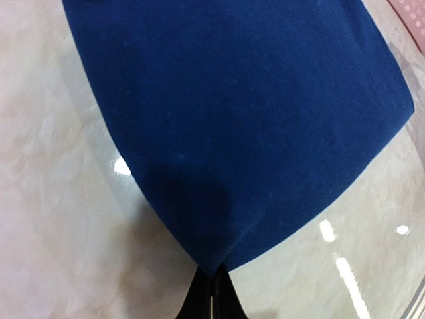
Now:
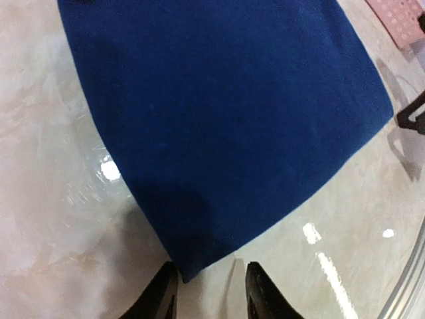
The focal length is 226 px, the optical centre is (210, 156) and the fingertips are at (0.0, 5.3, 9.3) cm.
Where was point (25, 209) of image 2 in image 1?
[37, 259]
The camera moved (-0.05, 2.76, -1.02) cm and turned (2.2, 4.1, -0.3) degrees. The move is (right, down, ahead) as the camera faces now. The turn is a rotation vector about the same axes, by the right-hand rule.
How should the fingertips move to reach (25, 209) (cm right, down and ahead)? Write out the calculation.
Same point in image 1: (37, 259)
Lens distortion: too large to triangulate
Depth ≈ 7.8 cm
Right of the camera ≈ -8.6 cm
Down from the camera ≈ 2.5 cm
From the fingertips = (right, down, depth) - fingertips = (-8.6, 2.5, 7.8) - (0.0, 5.3, 9.3) = (-8.6, -2.8, -1.5) cm
Would the fingertips close on that exact spot? no
